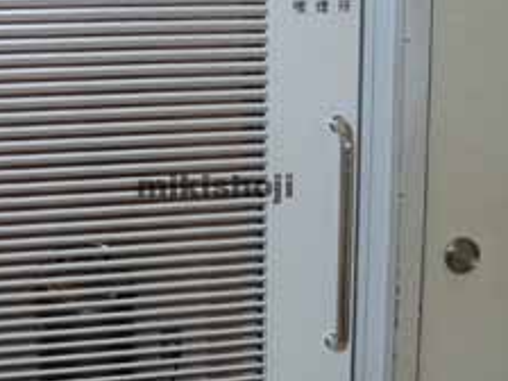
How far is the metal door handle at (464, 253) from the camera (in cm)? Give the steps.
Endpoints: (461, 236), (461, 275)
True size ≈ 7.8 cm
Size in pixels = 275 - 236 = 39 px
Focal length ≈ 950 px
Depth = focal length * true size / size in pixels = 950 * 7.8 / 39 = 190.0 cm
